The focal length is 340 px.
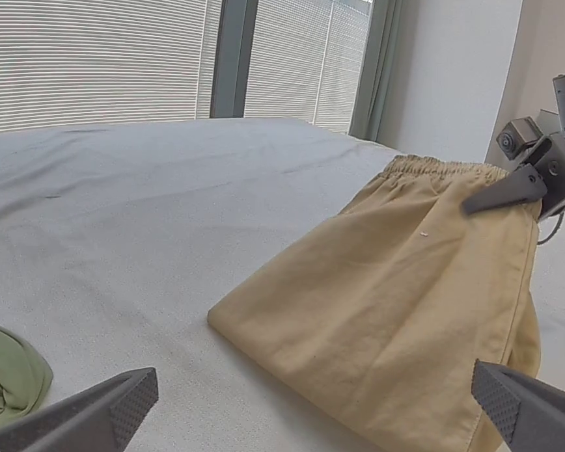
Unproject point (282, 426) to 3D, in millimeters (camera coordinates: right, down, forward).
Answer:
(-2, 150, 233)

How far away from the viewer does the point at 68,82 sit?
102.3cm

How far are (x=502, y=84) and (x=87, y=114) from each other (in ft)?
6.819

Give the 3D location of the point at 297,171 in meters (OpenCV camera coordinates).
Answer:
(0.035, -0.134, 0.819)

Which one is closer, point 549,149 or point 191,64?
point 549,149

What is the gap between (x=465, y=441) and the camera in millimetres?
150

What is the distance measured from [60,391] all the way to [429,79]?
86.25 inches

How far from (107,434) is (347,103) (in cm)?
222.3

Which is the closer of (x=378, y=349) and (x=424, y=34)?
(x=378, y=349)

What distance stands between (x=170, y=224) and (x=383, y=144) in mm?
1918

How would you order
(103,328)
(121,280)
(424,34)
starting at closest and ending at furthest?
(103,328)
(121,280)
(424,34)

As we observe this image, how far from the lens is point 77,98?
106.8 centimetres

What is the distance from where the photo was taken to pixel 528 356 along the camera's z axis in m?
0.175

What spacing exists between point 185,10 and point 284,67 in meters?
0.600

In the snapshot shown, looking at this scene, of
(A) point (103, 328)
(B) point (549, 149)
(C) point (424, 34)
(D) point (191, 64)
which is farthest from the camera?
(C) point (424, 34)

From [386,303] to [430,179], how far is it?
12.0cm

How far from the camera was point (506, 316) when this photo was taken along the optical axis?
0.171m

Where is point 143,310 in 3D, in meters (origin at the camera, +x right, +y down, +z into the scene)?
(-0.137, 0.084, 0.319)

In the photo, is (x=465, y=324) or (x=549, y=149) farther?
(x=549, y=149)

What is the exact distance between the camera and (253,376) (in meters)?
0.272

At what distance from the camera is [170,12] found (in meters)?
1.181

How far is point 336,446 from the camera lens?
0.726 feet

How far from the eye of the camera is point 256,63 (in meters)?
1.505
